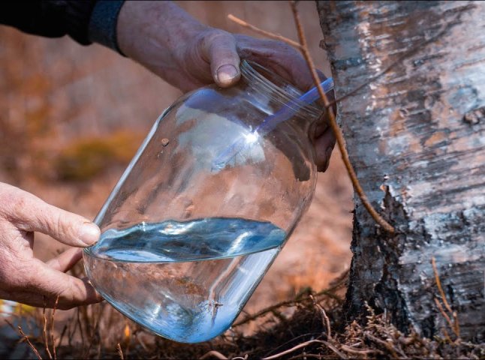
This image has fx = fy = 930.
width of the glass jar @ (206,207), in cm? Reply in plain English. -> That'd be about 14.9 centimetres.
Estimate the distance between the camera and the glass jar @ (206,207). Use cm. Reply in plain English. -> Looks like 80.9 centimetres.
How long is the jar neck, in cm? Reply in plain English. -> 8.0 centimetres, roughly.
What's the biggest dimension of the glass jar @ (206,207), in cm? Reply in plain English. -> Approximately 24.5 centimetres.
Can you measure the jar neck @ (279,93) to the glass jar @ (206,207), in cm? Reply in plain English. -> approx 11.7 centimetres
